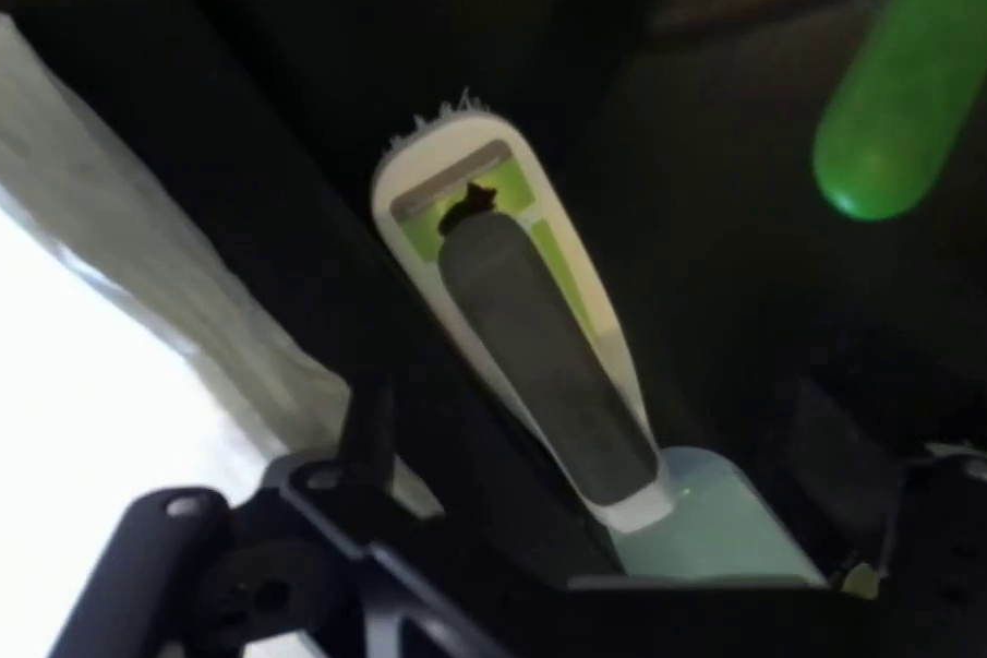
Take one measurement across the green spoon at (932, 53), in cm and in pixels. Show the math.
Real span ≈ 1.9 cm
Opposite edges: (874, 24), (984, 80)
Apparent span = √((984 − 874)² + (80 − 24)²) = 123 px
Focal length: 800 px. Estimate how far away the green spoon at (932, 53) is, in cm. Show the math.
Depth = focal length × real span / apparent span = 800 × 1.9 / 123 = 12.4 cm
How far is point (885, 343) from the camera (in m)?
0.242
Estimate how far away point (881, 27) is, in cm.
12.2
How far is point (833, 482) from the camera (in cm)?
14.4
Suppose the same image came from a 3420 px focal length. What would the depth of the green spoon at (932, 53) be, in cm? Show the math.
Depth = focal length × real span / apparent span = 3420 × 1.9 / 123 = 52.8 cm
